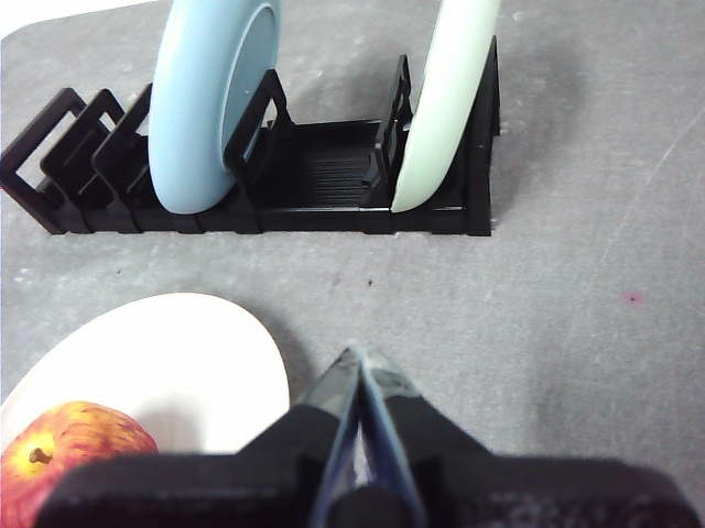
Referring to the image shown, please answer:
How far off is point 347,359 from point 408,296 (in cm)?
20.9

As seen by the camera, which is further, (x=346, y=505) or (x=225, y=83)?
(x=225, y=83)

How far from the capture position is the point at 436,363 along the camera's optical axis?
0.955ft

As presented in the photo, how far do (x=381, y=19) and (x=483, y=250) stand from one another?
35.8cm

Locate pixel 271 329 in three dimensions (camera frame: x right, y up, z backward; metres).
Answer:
(-0.061, -0.045, -0.336)

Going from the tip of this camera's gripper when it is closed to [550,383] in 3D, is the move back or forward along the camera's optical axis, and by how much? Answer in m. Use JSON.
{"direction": "forward", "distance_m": 0.134}

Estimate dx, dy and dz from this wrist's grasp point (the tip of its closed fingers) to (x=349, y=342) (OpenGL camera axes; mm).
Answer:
(-7, -25, -181)

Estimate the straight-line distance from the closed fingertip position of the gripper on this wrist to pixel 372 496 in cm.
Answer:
6.7

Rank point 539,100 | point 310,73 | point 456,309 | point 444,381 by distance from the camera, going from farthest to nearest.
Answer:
point 310,73
point 539,100
point 456,309
point 444,381

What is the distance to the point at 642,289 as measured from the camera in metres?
0.287

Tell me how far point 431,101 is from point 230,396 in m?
0.211

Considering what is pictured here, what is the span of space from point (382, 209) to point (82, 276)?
26.2 cm

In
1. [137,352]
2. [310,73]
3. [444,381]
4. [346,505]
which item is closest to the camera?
[346,505]

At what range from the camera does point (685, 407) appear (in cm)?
24.4

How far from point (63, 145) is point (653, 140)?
1.510 ft

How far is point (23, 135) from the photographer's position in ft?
1.399

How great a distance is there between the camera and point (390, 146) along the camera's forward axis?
0.350m

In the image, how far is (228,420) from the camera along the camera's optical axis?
11.86 inches

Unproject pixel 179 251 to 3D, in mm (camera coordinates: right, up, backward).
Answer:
(-149, 9, -406)

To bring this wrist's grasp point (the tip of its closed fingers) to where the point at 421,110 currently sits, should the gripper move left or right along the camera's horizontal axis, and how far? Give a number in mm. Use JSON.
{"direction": "right", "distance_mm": 28}

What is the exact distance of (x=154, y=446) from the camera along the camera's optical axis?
0.922 ft

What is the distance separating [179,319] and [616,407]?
26.8 cm

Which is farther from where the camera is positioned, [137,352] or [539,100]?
[539,100]

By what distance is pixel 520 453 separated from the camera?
0.250 m

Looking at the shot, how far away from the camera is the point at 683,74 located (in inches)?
15.27

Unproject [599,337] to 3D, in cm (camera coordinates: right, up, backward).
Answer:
(13.2, -4.1, -27.7)

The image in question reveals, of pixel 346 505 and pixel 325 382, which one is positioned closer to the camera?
pixel 346 505
